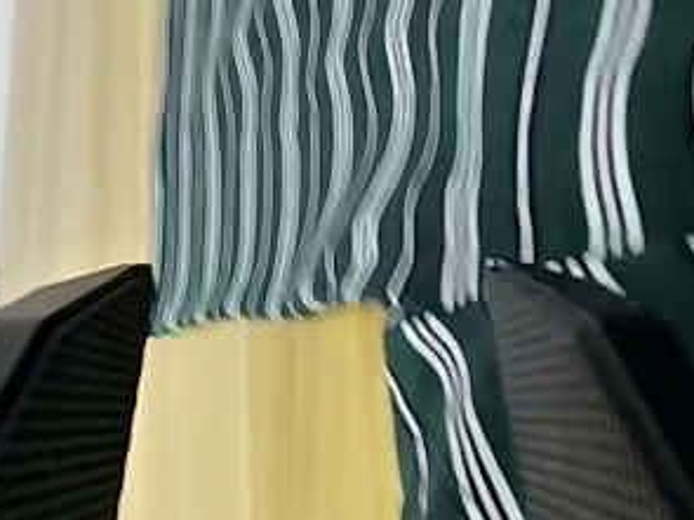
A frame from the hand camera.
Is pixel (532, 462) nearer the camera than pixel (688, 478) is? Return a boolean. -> False
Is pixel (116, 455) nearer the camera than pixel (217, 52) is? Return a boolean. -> True
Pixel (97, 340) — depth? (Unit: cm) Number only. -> 7.9
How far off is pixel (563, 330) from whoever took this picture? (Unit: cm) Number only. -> 7.7
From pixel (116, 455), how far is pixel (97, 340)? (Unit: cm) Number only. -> 1.7
